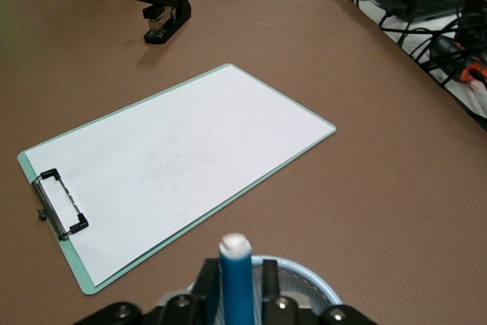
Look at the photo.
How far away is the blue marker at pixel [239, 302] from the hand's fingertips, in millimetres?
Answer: approx 30 mm
